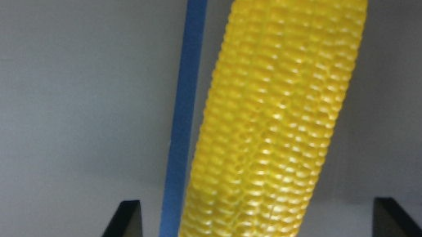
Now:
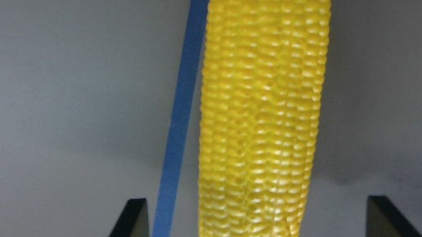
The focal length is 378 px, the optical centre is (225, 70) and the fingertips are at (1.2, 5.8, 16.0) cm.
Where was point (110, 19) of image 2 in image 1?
[103, 37]
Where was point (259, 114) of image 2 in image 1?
[266, 133]
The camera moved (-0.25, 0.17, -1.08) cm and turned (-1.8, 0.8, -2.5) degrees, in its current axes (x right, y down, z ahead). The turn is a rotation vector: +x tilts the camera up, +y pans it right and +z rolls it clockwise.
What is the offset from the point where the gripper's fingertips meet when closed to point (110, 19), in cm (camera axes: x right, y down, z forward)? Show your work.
In image 1: (103, 37)
Lens distortion: small
With the camera's turn undone = (103, 37) rotated by (1.8, -0.8, 2.5) degrees = (99, 19)
Shift in x = 99 − 110 = -11 px
Pixels from centre = 99 − 225 = -126 px
Depth = (focal length × move right − pixels from centre × move ahead) / shift = (378 × (-0.25) − (-126) × (-1.08)) / (-11) = (-94.5 − 136.08) / (-11) = -230.58 / (-11) = 21.0 cm
Right of the camera = (x − centre x) × depth / focal length = (110 − 225) × 21.0 / 378 = -6.4 cm
Down from the camera = (y − centre y) × depth / focal length = (19 − 70) × 21.0 / 378 = -2.8 cm
Offset = (right, down, depth) − fingertips = (-6.4, -2.8, 21.0) − (1.2, 5.8, 16.0) = (-7.6, -8.6, 5.0) cm
Between the fingers? no
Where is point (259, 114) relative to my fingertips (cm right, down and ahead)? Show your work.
In image 1: (266, 133)
Lens distortion: small
With the camera's turn undone = (266, 133) rotated by (1.8, -0.8, 2.5) degrees = (258, 122)
Shift in y = 122 − 114 = 8 px, too small to triangulate
Estimated depth ≈ 14.6 cm
Right of the camera = (x − centre x) × depth / focal length = (259 − 225) × 14.6 / 378 = 1.3 cm
Down from the camera = (y − centre y) × depth / focal length = (114 − 70) × 14.6 / 378 = 1.7 cm
Offset = (right, down, depth) − fingertips = (1.3, 1.7, 14.6) − (1.2, 5.8, 16.0) = (0.1, -4.1, -1.4) cm
Between the fingers? no
